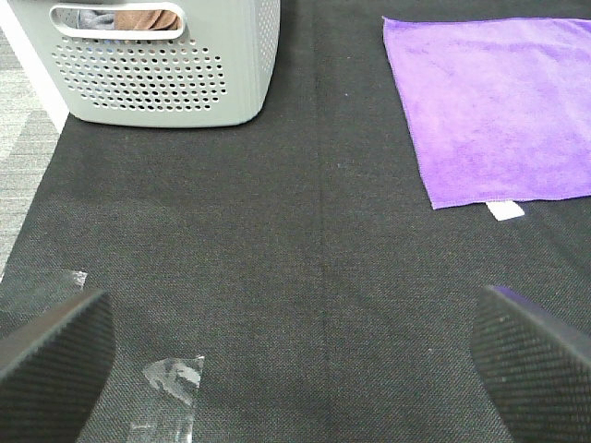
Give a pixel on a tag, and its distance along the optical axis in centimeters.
<506, 210>, 39.4cm
